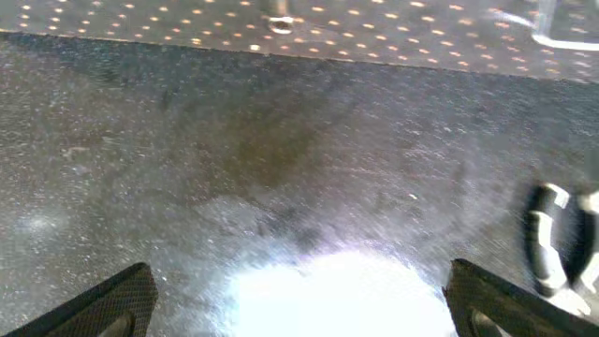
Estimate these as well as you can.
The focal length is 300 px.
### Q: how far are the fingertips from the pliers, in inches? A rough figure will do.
10 in.

